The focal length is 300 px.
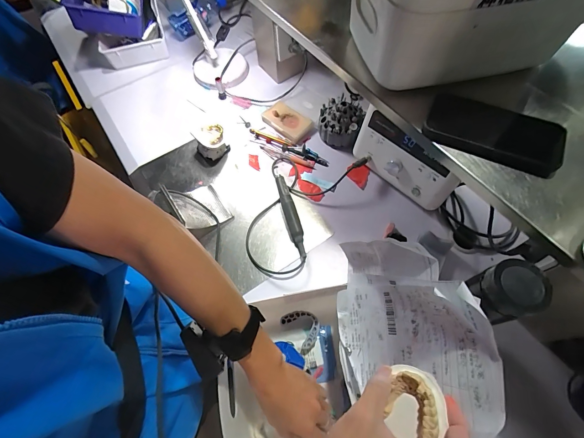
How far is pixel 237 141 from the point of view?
2.442 feet

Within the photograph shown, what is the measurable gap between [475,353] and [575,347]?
1.177 feet

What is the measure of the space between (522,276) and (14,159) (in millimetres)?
478

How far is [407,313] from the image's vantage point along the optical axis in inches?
13.67

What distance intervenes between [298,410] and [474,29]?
512mm

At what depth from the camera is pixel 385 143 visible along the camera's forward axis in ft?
1.97

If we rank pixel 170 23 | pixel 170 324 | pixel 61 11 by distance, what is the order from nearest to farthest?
pixel 170 324 < pixel 170 23 < pixel 61 11

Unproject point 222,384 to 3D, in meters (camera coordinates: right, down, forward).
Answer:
(-0.091, 0.217, 0.394)

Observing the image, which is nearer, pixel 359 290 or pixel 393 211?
pixel 359 290

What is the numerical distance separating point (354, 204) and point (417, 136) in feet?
0.79

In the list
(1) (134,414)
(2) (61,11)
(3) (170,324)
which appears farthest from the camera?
(2) (61,11)

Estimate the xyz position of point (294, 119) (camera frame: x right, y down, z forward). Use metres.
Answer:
(0.005, -0.250, 0.753)

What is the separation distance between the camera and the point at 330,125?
0.67 meters

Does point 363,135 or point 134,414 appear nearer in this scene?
point 134,414

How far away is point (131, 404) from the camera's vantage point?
0.35 metres

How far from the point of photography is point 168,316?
1.534ft

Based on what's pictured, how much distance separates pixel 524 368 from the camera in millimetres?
479

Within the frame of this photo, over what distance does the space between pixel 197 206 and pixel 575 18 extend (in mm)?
640

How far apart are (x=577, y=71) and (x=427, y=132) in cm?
28.0

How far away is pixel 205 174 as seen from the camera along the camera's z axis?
27.30 inches

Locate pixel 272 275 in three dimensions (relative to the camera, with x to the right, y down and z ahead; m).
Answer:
(-0.038, 0.108, 0.575)

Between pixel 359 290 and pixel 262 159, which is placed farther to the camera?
pixel 262 159

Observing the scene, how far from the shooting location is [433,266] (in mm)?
347
